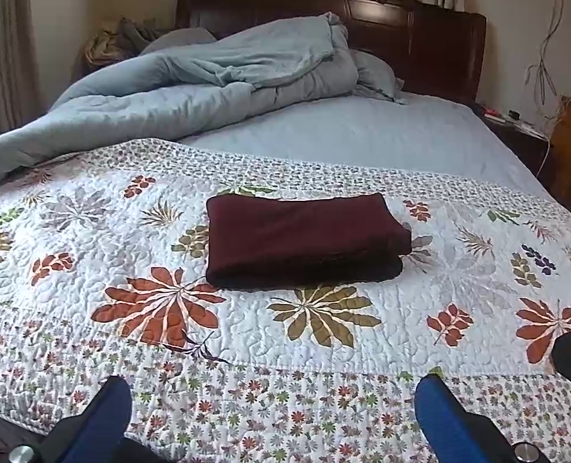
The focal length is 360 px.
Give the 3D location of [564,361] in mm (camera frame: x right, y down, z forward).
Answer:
(118, 49, 111)

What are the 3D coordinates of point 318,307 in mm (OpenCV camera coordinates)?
(44, 101, 476)

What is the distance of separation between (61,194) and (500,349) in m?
0.852

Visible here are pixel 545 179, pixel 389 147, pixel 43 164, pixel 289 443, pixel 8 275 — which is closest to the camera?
pixel 289 443

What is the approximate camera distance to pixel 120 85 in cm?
108.9

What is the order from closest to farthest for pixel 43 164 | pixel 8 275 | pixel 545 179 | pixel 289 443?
pixel 289 443 → pixel 8 275 → pixel 43 164 → pixel 545 179

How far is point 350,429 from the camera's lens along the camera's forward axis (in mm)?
333

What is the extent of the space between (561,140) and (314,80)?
180.6 centimetres

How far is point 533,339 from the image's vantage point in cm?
43.7

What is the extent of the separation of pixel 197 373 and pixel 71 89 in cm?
120.7

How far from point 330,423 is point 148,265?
347 millimetres

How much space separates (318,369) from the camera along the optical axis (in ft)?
1.284

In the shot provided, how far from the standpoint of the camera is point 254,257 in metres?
0.495

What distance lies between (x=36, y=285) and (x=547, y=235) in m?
0.993

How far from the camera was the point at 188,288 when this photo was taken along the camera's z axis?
1.561 ft

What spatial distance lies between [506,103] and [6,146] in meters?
2.519

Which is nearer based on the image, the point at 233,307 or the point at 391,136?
the point at 233,307

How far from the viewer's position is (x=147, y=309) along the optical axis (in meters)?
0.432

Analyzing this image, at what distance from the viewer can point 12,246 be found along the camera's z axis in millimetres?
498

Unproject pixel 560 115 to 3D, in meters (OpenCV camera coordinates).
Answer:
(1.853, -0.855, 1.839)

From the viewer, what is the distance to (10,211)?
1.915 feet

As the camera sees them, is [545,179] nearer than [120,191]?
No
